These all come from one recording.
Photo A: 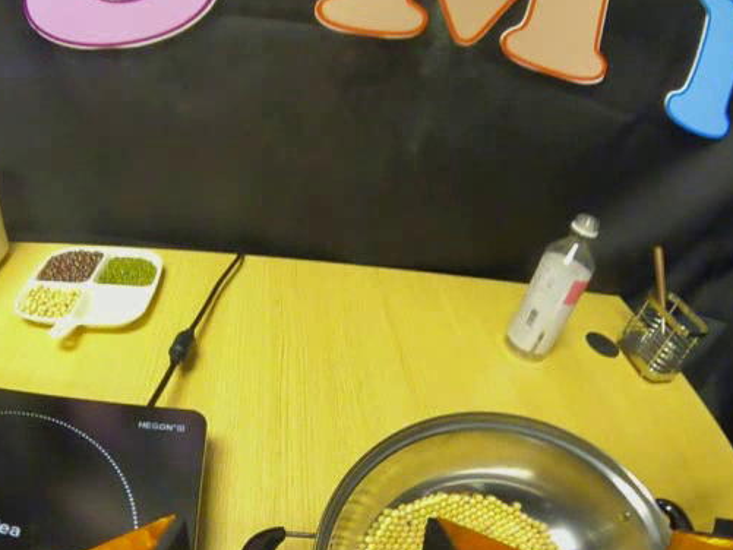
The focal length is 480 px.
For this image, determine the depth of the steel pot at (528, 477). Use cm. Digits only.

31.3

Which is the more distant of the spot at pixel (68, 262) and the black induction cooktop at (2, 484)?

spot at pixel (68, 262)

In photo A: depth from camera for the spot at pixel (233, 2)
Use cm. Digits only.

40.2

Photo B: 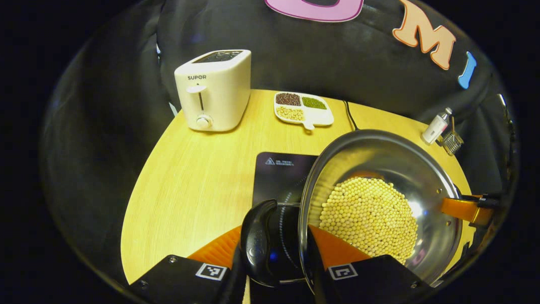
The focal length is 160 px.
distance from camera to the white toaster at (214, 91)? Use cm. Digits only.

25.1

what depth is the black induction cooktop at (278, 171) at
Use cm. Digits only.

22.1

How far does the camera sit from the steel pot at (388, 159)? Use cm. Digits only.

19.2

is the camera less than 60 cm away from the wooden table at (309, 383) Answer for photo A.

yes

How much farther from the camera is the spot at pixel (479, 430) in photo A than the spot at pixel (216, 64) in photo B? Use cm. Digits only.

7.0

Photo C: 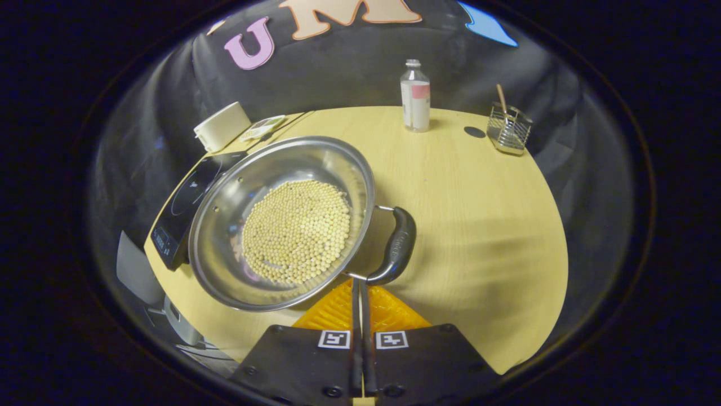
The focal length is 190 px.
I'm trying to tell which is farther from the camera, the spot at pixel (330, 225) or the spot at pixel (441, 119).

spot at pixel (441, 119)

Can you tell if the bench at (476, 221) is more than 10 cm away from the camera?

yes

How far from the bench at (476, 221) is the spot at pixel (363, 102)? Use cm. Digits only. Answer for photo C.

51.2

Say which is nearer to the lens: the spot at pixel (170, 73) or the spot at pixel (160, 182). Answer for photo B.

spot at pixel (160, 182)

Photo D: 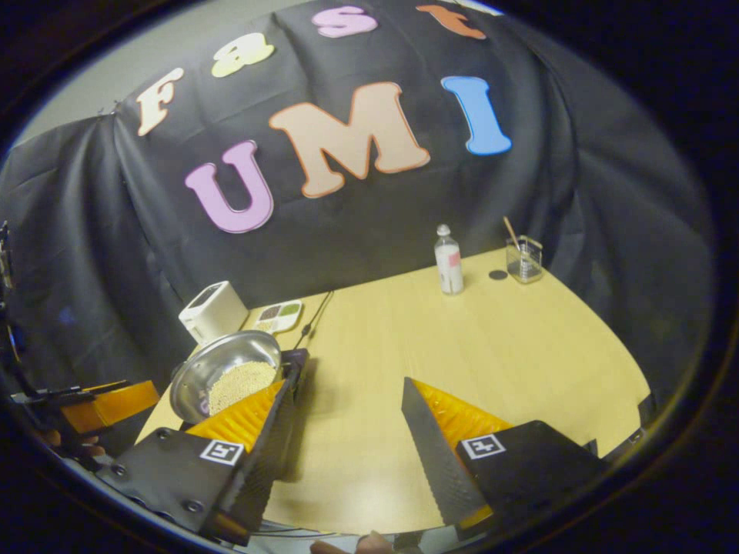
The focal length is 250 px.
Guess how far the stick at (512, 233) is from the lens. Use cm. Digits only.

60.9

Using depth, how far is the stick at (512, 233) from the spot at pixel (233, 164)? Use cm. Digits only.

82.6

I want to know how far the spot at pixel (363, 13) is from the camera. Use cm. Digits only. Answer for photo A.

41.9

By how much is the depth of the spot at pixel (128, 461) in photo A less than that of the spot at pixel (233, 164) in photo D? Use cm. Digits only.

32.5

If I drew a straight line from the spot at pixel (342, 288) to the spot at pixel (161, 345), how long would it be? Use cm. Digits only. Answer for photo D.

73.4

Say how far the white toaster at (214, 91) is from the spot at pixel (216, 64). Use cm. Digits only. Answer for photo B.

6.0

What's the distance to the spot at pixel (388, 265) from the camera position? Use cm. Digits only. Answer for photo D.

77.2

